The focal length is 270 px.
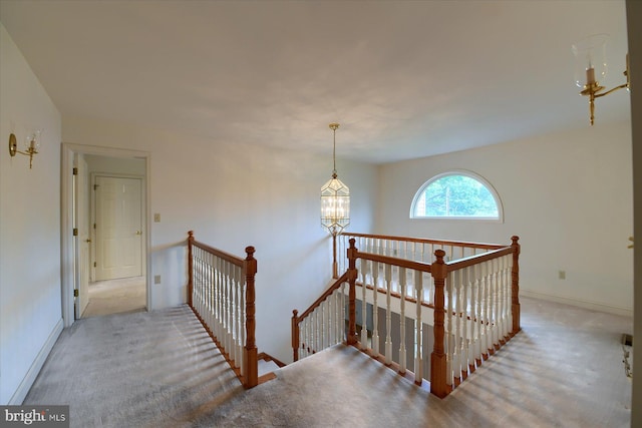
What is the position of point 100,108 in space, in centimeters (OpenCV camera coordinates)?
(-232, -111, 281)

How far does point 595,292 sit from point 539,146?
6.77ft

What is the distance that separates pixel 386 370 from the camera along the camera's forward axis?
2.06 metres

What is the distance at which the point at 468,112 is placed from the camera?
292 centimetres

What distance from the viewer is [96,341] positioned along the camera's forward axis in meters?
2.57

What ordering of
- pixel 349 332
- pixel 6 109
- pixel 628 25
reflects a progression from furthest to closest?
pixel 349 332
pixel 6 109
pixel 628 25

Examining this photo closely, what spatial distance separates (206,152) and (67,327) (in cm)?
257

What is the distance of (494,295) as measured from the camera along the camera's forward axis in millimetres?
2520

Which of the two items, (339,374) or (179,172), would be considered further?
(179,172)

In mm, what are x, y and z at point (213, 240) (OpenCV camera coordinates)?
(-1593, 385, 3936)

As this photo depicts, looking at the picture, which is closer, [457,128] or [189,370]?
[189,370]

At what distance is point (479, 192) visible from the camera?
459cm

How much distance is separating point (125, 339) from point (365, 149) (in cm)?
409

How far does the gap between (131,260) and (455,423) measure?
586 cm

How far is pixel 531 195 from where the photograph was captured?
3957 mm

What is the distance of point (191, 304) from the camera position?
354 cm

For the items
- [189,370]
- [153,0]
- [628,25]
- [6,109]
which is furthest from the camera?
[189,370]

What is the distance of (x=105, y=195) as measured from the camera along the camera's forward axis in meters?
4.94

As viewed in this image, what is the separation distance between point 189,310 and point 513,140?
5246 millimetres

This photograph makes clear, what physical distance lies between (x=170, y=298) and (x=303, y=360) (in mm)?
2288

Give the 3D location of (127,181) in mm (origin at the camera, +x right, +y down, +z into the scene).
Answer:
(-3734, -621, 5152)

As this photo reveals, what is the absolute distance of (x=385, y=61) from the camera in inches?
75.8

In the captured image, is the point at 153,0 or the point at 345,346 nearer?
the point at 153,0
